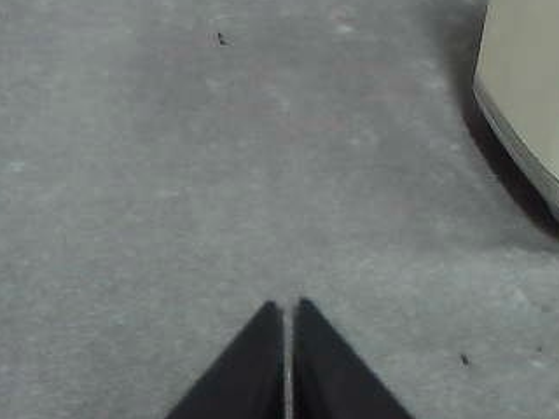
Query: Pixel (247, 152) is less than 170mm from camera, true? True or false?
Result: false
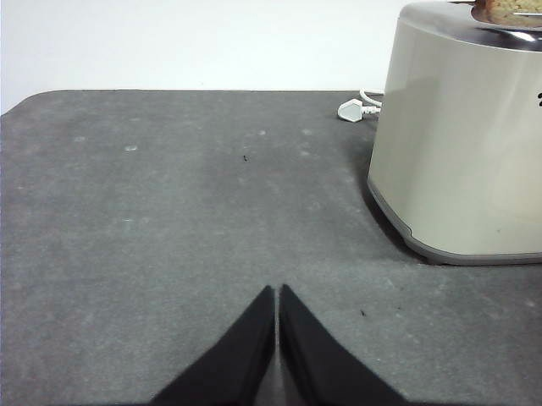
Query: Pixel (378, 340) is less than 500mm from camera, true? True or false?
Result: true
